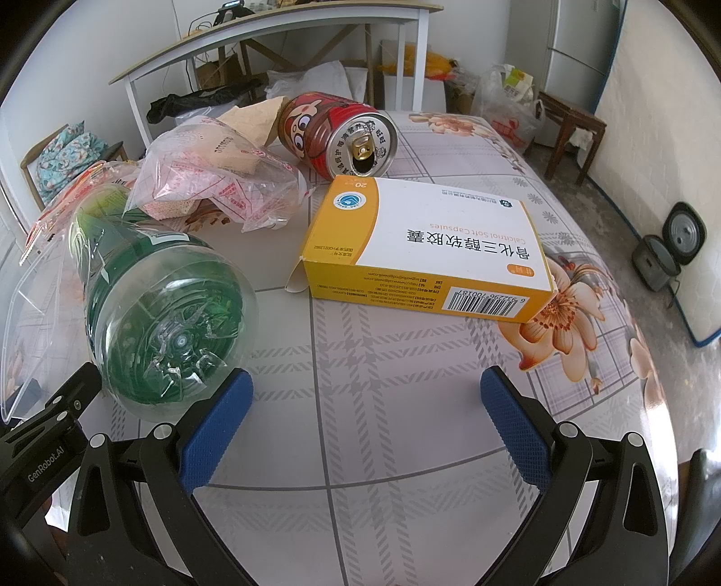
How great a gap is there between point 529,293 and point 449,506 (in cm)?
9.7

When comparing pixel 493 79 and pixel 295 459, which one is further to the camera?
pixel 493 79

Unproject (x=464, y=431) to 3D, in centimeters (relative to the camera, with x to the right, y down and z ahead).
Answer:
(4.2, 5.5, 10.0)

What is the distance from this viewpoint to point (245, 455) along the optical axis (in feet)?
0.312

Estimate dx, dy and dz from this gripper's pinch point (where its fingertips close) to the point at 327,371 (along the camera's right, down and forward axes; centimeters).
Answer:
(-1.7, -0.5, -1.3)

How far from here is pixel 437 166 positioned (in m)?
0.215

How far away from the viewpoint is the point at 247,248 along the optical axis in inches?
6.73

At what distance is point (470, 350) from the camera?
12.1 centimetres

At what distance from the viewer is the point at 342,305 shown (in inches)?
5.40

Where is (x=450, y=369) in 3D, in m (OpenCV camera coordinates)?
(0.039, 0.032, 0.116)

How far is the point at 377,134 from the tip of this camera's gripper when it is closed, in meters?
0.149

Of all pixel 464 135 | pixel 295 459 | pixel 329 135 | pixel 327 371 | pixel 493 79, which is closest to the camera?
pixel 295 459

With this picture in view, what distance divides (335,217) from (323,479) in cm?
11.7

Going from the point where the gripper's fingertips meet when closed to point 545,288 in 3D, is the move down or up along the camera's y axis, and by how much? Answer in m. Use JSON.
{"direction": "up", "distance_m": 0.041}

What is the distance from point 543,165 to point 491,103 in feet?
1.904

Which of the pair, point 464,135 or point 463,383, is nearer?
point 463,383

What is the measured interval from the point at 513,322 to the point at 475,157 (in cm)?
18.5

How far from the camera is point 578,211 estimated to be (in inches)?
48.34

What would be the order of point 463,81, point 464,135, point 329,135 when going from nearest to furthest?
1. point 329,135
2. point 464,135
3. point 463,81

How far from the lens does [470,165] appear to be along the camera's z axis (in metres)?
0.219

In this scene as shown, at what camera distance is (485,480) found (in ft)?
0.284

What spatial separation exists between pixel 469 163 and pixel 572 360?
0.191m

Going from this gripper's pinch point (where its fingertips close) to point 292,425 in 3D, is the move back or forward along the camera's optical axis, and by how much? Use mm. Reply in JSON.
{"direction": "back", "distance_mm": 26}

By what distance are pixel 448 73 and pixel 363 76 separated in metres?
0.849

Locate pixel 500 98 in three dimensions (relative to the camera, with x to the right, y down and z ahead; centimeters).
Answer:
(89.8, -131.2, 130.3)

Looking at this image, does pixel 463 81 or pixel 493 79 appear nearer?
pixel 493 79

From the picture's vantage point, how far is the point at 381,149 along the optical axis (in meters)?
0.171
